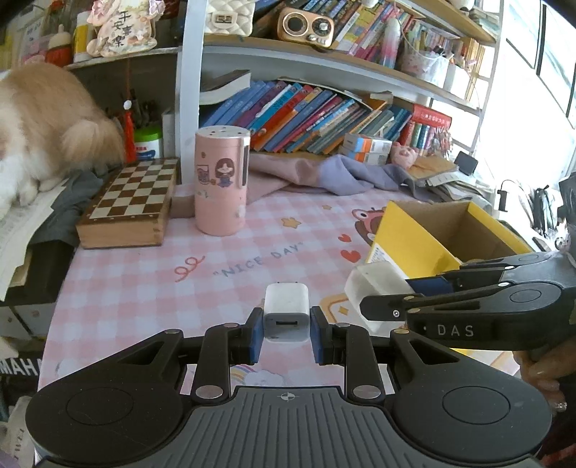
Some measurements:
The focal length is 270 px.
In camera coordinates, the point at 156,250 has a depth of 381 mm.
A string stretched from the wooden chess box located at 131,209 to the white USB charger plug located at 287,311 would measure 355 mm.
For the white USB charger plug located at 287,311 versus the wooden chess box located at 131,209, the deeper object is the wooden chess box.
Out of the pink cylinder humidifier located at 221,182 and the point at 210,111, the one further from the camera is the point at 210,111.
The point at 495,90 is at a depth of 624 mm.
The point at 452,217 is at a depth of 436 mm.
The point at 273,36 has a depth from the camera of 456 mm.
